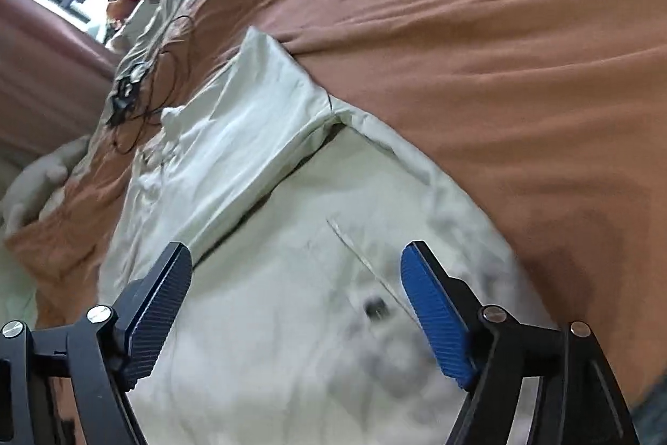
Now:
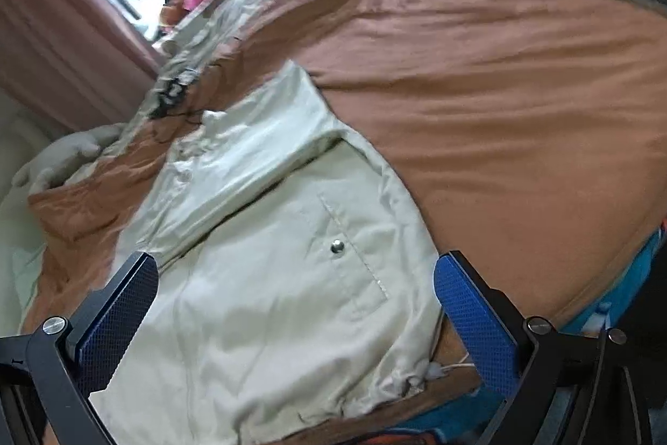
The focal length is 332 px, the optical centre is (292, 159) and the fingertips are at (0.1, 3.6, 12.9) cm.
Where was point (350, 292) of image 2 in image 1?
[410, 380]
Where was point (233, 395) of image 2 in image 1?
out of view
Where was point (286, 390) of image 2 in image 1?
out of view
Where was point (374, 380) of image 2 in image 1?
out of view
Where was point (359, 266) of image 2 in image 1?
[417, 338]
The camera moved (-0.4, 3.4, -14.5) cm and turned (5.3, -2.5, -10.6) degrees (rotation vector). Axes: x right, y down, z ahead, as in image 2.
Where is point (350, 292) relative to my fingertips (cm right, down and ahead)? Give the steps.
Match in image 1: (410, 380)
Lens distortion: too large to triangulate
Estimated depth ≈ 28.5 cm
Right of the camera ≈ 5.4 cm
Down from the camera ≈ 12.2 cm
From the fingertips = (right, down, depth) − fingertips = (5.4, 12.2, 28.5) − (0.1, 3.6, 12.9) = (5.3, 8.6, 15.6) cm
Would the fingertips close on that exact spot? no
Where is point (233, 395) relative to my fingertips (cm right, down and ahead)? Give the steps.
Match in image 1: out of view, so can't triangulate
Estimated depth ≈ 27.3 cm
Right of the camera ≈ -6.0 cm
Down from the camera ≈ 24.1 cm
From the fingertips = (right, down, depth) − fingertips = (-6.0, 24.1, 27.3) − (0.1, 3.6, 12.9) = (-6.1, 20.5, 14.4) cm
Would the fingertips close on that exact spot? no
